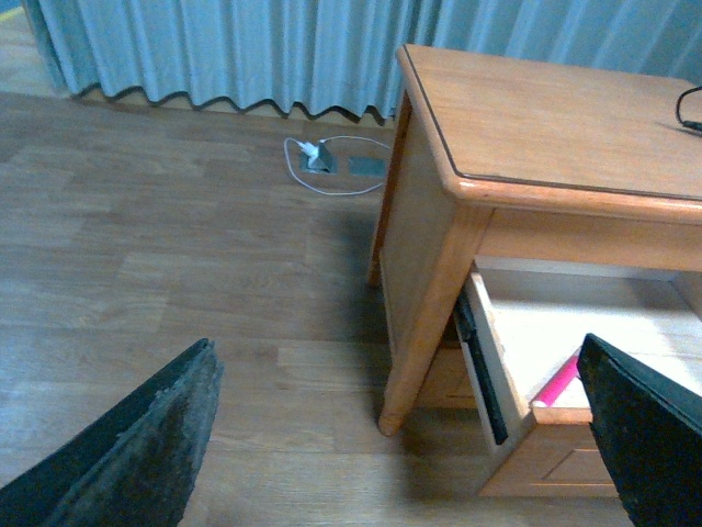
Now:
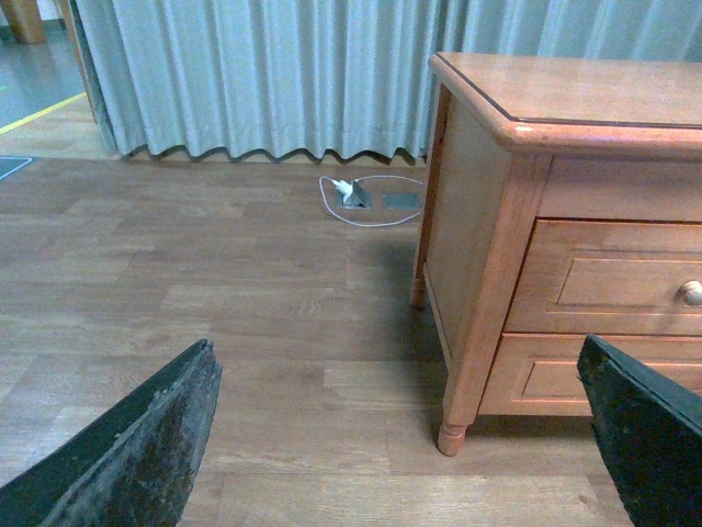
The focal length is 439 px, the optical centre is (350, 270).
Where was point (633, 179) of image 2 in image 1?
[565, 230]
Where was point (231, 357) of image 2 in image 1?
[188, 333]
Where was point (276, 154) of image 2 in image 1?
[241, 104]
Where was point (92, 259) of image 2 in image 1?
[43, 218]
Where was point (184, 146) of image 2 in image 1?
[142, 88]
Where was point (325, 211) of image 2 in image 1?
[288, 175]
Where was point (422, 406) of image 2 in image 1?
[369, 388]
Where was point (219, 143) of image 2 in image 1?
[181, 87]
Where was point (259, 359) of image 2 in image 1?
[216, 335]
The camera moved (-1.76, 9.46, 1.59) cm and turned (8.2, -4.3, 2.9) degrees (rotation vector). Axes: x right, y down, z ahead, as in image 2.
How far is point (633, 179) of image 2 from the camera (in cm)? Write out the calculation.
Same point in image 1: (565, 230)
Lens distortion: small
Without the rotation = (565, 230) rotated by (-8.2, 4.3, -2.9) degrees = (606, 281)
Disparity in y = 281 - 179 = 102 px
Pixels from centre = 281 - 270 = 11 px
Depth = (focal length · move down - pixels from centre · move ahead) / disparity = (439 · 9.46 - 11 · 1.59) / 102 = (4152.94 - 17.49) / 102 = 4135.45 / 102 = 40.5 cm
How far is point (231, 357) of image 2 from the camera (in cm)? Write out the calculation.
Same point in image 1: (188, 333)
Lens distortion: small
Without the rotation = (188, 333) rotated by (-8.2, 4.3, -2.9) degrees = (225, 404)
Disparity in y = 404 - 357 = 47 px
Pixels from centre = 404 - 270 = 134 px
Depth = (focal length · move down - pixels from centre · move ahead) / disparity = (439 · 9.46 - 134 · 1.59) / 47 = (4152.94 - 213.06) / 47 = 3939.88 / 47 = 83.8 cm
